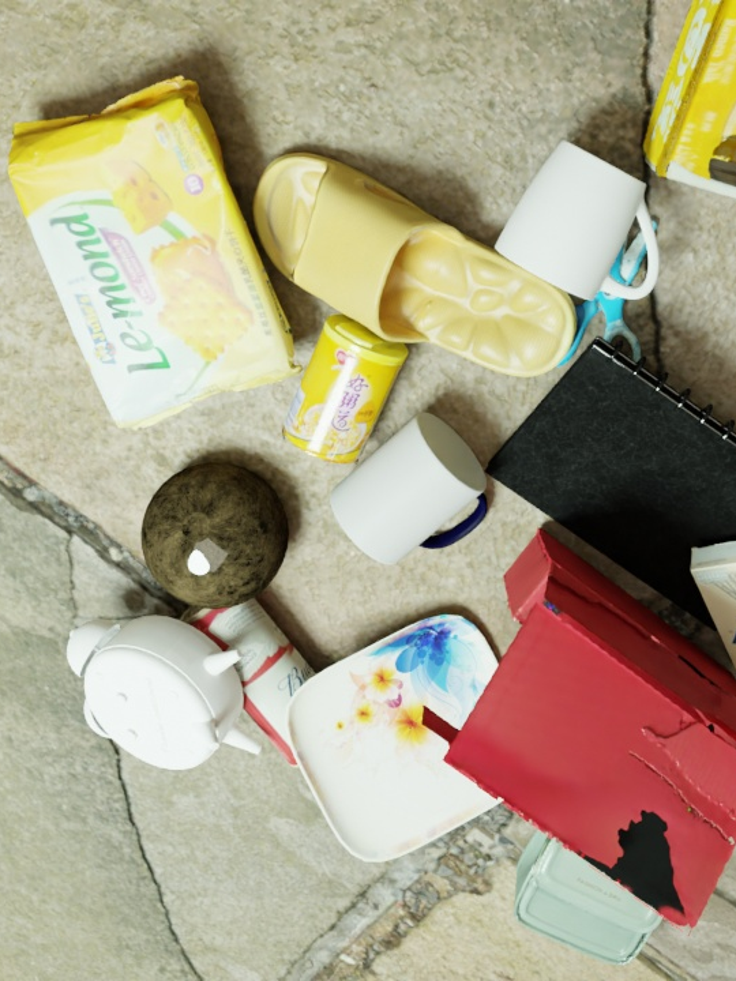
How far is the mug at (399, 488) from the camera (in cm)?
99.0
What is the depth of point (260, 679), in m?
1.037
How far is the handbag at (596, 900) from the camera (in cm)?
110.1
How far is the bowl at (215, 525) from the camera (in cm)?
100.5
